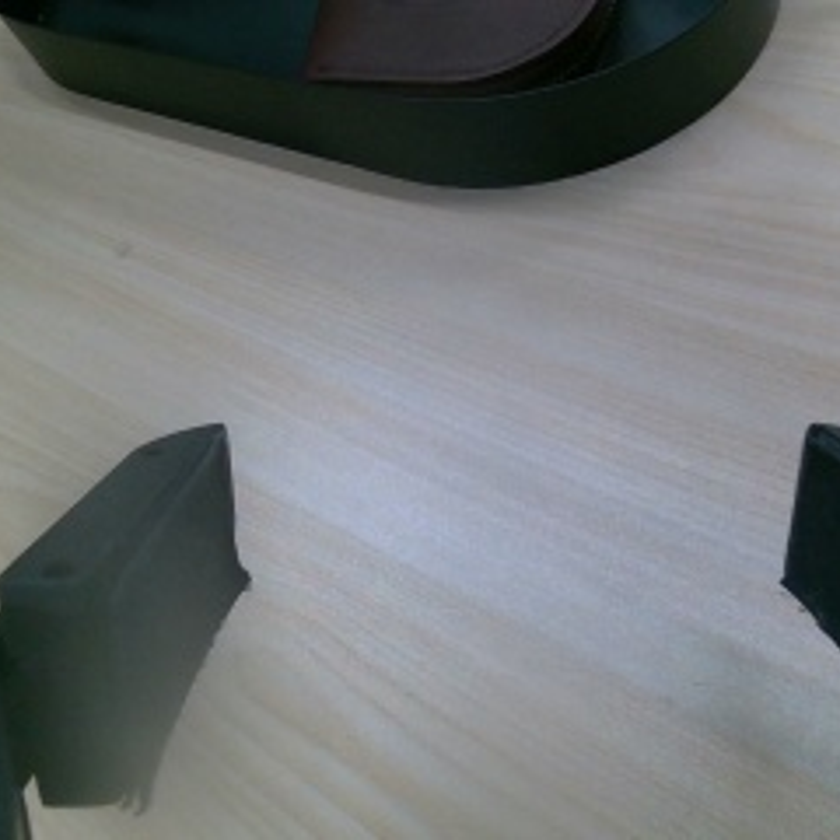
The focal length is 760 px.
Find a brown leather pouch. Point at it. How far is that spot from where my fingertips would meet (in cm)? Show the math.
Where the fingertips would meet: pixel (503, 463), depth ≈ 11.2 cm
Brown leather pouch: pixel (425, 43), depth ≈ 19.9 cm
Forward = object depth - fingertip depth = 19.9 - 11.2 = 8.7 cm
Right of the fingertips ≈ -1.4 cm
Down from the fingertips ≈ -10.5 cm
Straight-line distance = √(forward² + right² + down²) = √(8.7² + (-1.4)² + (-10.5)²) = 13.7 cm
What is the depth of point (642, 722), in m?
0.138
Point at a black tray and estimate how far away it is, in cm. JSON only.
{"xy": [477, 148], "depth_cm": 19.6}
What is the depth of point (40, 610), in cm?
6.4
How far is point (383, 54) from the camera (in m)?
0.202
